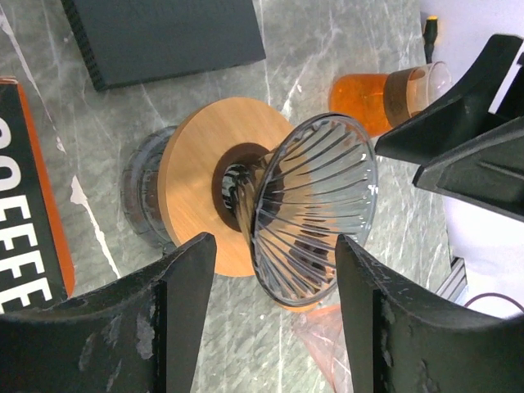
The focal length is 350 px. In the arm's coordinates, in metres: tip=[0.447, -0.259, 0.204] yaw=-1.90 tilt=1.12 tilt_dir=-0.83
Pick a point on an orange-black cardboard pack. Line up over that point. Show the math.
Orange-black cardboard pack: pixel (6, 255)
Spot straight below the gripper: (249, 237)
Error right in the picture ≈ -0.075 m
Error up in the picture ≈ -0.014 m
Picture right, in the arm's axes = (cos(yaw), sin(yaw)) = (cos(-1.90), sin(-1.90)) = (-0.323, -0.946)
Picture up, in the arm's axes = (-sin(yaw), cos(yaw)) = (0.946, -0.323)
Move = error right × picture right + error up × picture up = -0.075 × (-0.323, -0.946) + (-0.014) × (0.946, -0.323) = (0.011, 0.075) m
Goal = tip + move = (0.447, -0.259) + (0.011, 0.075) = (0.458, -0.184) m
Distance to move = √(0.011² + 0.075²) = 0.076 m
Lined up already (within 0.02 m)? 0.076 ≥ 0.02, so no
